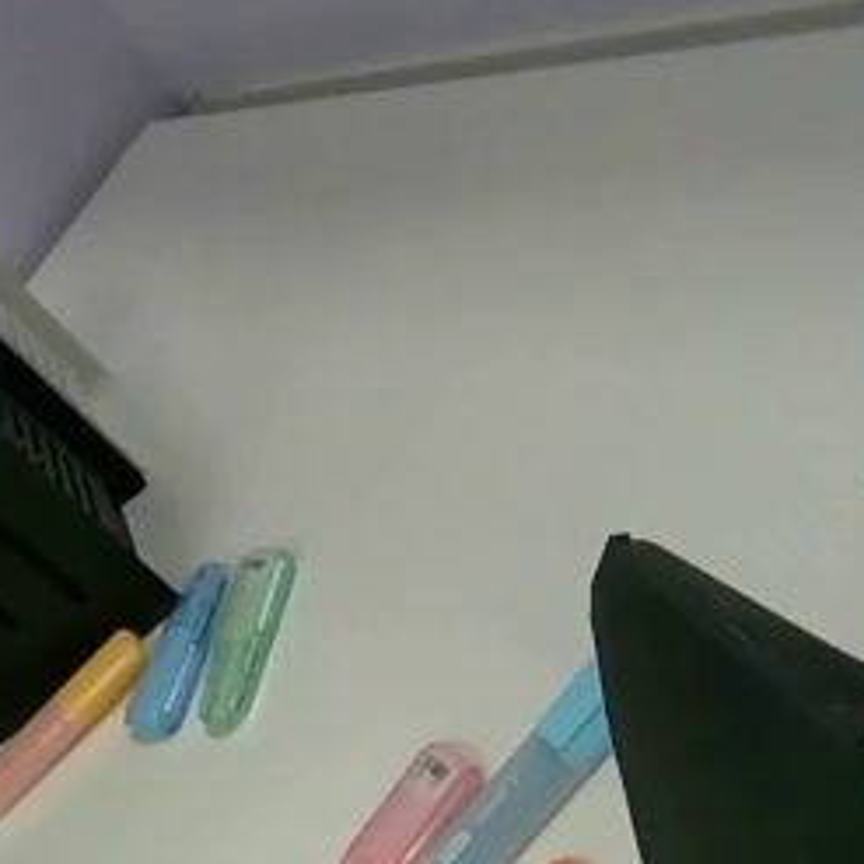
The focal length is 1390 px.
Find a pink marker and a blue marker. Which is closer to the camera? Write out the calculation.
Pink marker: at (428, 799), depth ≈ 47.1 cm
Blue marker: at (162, 694), depth ≈ 58.8 cm
Depths: 47.1 < 58.8
Answer: pink marker
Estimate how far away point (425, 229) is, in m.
0.711
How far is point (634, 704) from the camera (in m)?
0.133
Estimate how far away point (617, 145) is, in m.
0.658
